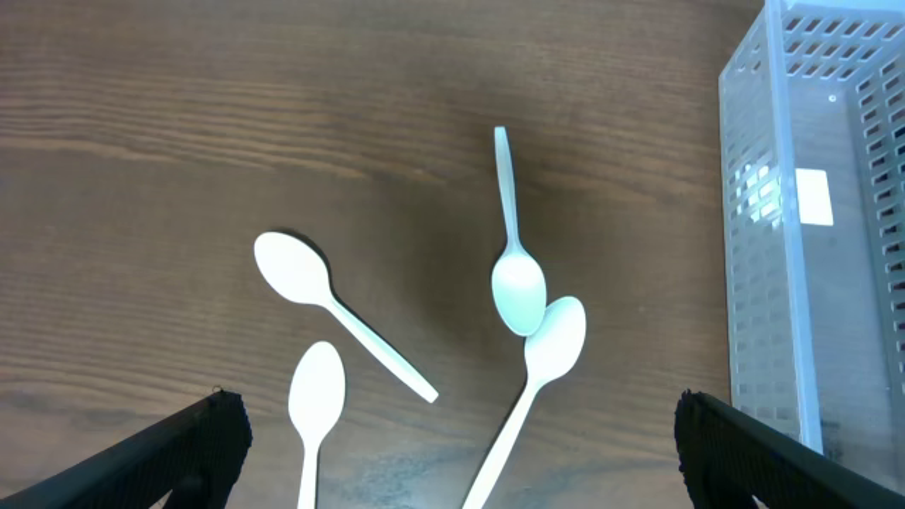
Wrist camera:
**how far is the white spoon at (516, 280) off the gripper centerline, left or right?**
Something like 42mm right.

**If the gripper moves 500mm in the direction it points, is it still short of the white spoon at (516, 280), or not?**
No

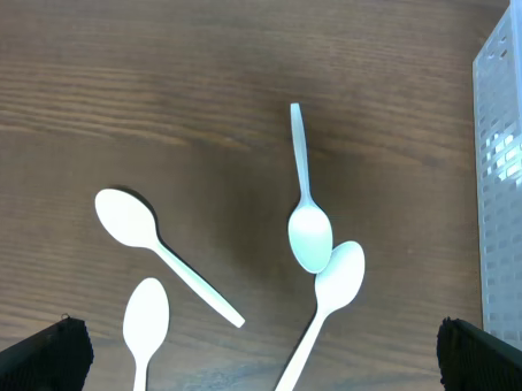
**how far is the white spoon at (308, 225) off the gripper centerline, left or right?**
Something like 42mm right.

**If the gripper moves 400mm in the direction it points, is it still short of the white spoon at (308, 225), or not?**
No

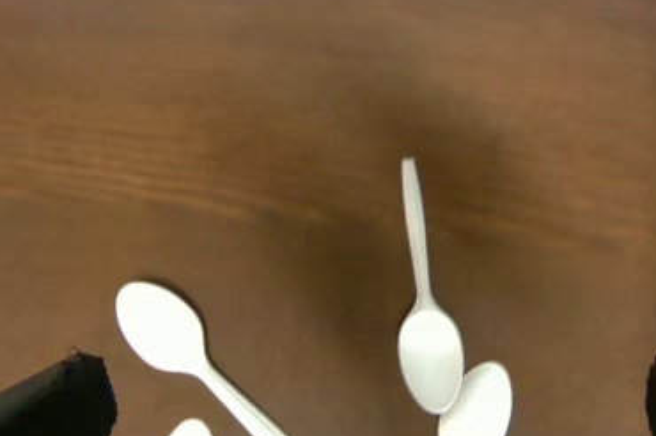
**how far is the white spoon at (477, 419) off the gripper centerline, left or right?**
Something like 59mm right.

**If the gripper moves 200mm in the direction it points, is it still short of the white spoon at (477, 419), or not?**
No

